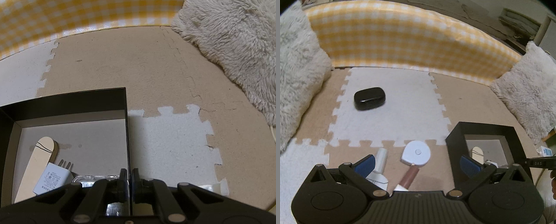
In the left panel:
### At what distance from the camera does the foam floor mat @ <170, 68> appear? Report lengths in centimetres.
~30.6 centimetres

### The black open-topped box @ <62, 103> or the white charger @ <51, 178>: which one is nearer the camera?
the white charger

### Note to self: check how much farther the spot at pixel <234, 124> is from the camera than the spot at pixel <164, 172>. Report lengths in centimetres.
~3.9 centimetres

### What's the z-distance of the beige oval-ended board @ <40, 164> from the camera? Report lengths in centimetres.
~18.6 centimetres

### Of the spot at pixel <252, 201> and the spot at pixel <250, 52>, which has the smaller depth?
the spot at pixel <252, 201>

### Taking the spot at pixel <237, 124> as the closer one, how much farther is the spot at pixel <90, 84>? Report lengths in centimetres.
~4.5 centimetres

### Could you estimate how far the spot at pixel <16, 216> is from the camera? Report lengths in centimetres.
~3.8 centimetres

